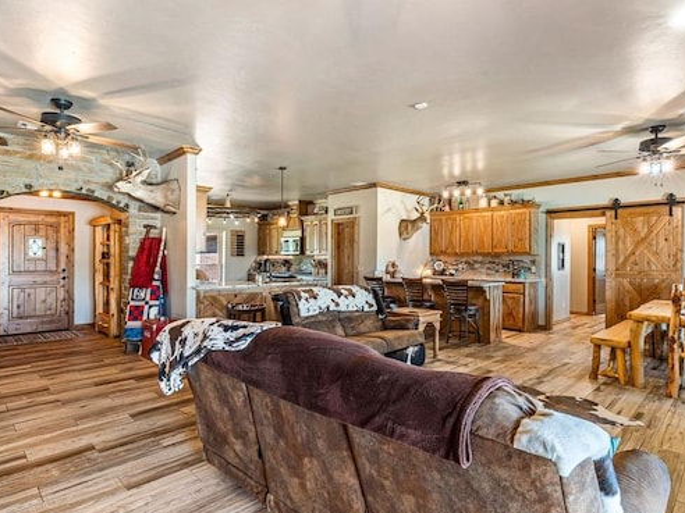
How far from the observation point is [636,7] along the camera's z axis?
225 centimetres

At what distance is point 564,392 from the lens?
3.85 m

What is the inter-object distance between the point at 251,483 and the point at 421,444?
4.74 feet

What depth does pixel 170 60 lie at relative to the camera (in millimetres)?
3146

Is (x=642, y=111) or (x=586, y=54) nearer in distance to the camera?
(x=586, y=54)

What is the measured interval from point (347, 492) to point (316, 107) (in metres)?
3.40

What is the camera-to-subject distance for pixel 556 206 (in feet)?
24.0

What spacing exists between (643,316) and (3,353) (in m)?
7.78

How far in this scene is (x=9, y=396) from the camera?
13.3 ft

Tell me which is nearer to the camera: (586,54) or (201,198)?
(586,54)

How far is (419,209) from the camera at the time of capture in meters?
8.32

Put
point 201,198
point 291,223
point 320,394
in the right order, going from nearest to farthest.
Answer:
point 320,394 → point 201,198 → point 291,223

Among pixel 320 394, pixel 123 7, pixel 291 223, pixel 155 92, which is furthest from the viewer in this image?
pixel 291 223

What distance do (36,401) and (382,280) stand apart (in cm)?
452

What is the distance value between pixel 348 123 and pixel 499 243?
15.1 ft

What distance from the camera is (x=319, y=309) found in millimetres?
4313

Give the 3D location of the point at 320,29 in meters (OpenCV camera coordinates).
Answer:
(-0.13, -1.43, 2.64)

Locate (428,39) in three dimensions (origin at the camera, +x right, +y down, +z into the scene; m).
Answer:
(0.57, -1.42, 2.69)

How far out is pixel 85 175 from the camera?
5613 mm

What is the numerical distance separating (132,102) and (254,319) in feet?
10.5

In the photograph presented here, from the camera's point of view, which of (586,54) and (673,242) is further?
(673,242)

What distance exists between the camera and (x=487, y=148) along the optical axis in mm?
5289

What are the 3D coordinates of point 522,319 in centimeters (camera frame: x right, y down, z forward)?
(327, 113, 721)
